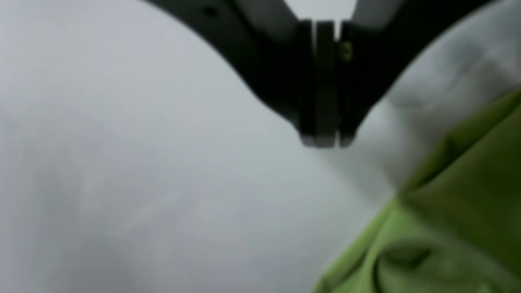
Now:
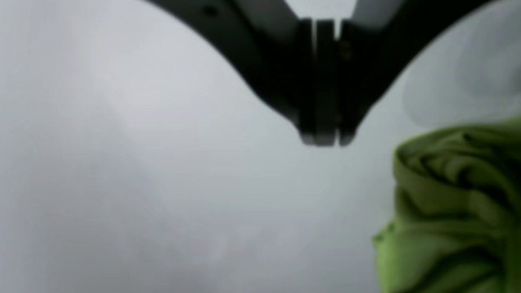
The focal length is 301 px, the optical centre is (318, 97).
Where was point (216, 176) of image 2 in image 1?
[174, 210]
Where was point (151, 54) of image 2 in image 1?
[85, 88]
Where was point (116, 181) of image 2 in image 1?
[55, 225]
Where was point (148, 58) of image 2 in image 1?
[81, 93]
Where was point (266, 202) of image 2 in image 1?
[229, 228]
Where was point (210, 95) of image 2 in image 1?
[162, 130]
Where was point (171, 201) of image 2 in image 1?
[123, 239]
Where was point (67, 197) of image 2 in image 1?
[1, 243]
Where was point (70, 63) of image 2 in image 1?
out of view
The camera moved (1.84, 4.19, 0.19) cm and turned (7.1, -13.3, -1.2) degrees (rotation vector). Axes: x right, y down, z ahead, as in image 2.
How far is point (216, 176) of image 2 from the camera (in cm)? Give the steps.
Same point in image 1: (174, 210)
Lens distortion: small
With the camera's turn undone = (174, 210) rotated by (-7.1, 13.3, 1.2) degrees = (245, 241)
Disparity in y = 241 - 176 = 65 px
Pixels from centre = 241 - 97 = 144 px
Depth = (focal length · move down - pixels from centre · move ahead) / disparity = (301 · 4.19 - 144 · 0.19) / 65 = (1261.19 - 27.36) / 65 = 1233.83 / 65 = 19.0 cm
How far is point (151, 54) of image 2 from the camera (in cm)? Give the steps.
Same point in image 1: (85, 88)
Lens distortion: small
With the camera's turn undone = (85, 88) rotated by (-7.1, 13.3, 1.2) degrees = (181, 121)
Disparity in y = 121 - 54 = 67 px
Pixels from centre = 121 - 97 = 24 px
Depth = (focal length · move down - pixels from centre · move ahead) / disparity = (301 · 4.19 - 24 · 0.19) / 67 = (1261.19 - 4.56) / 67 = 1256.63 / 67 = 18.8 cm
